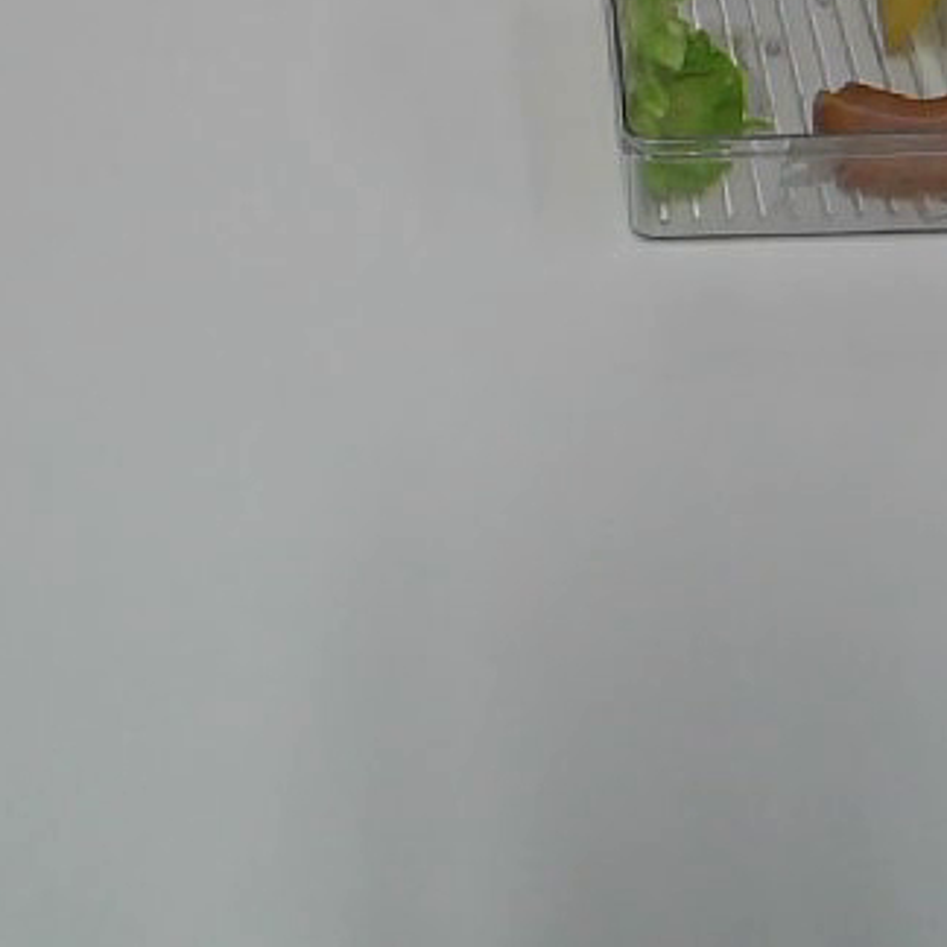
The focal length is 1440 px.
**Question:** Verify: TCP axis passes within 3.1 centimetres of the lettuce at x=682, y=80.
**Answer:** No

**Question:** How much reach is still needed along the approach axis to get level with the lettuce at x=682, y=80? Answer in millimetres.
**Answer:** The approach-axis offset between the TCP and the lettuce at x=682, y=80 is 368 millimetres.

